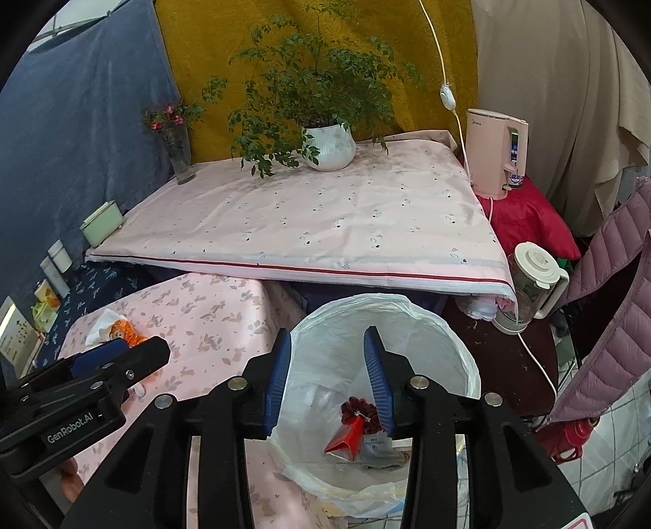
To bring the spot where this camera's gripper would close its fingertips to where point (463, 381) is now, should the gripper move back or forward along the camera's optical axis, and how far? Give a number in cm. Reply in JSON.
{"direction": "forward", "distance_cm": 11.2}

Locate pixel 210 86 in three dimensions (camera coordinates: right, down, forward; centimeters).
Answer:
(-31.6, -50.7, 48.7)

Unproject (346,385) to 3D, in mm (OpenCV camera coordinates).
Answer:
(37, 207, 434)

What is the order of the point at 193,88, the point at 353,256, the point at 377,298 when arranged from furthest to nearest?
the point at 193,88
the point at 353,256
the point at 377,298

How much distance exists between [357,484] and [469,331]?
1.696ft

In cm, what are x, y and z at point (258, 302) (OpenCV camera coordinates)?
(-11.2, 4.7, 40.5)

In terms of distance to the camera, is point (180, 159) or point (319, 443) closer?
point (319, 443)

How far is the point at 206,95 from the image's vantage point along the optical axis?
50.2cm

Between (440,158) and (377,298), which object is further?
(440,158)

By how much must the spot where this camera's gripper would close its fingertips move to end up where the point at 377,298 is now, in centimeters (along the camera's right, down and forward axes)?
(6.6, -0.3, 19.9)

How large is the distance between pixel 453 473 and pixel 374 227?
0.424m

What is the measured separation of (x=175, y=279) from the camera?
494 mm

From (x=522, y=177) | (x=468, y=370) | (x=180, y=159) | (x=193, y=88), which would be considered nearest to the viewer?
(x=468, y=370)

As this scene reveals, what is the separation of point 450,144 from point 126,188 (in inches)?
54.50

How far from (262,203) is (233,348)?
391mm

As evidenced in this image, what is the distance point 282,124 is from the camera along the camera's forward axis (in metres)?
0.636

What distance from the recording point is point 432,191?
52.2cm

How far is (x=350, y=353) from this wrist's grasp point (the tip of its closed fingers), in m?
0.279

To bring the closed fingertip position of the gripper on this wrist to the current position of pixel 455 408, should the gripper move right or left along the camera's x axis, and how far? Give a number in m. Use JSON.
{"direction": "right", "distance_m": 0.041}

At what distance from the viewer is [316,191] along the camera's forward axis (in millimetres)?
591

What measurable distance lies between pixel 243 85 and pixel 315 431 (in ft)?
3.634

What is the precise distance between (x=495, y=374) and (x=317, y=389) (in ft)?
1.420

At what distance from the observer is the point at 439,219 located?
0.440 m

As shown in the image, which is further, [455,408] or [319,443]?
[319,443]

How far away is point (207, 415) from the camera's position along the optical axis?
0.062 metres

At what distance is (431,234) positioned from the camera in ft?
1.314

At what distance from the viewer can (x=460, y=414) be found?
65 mm
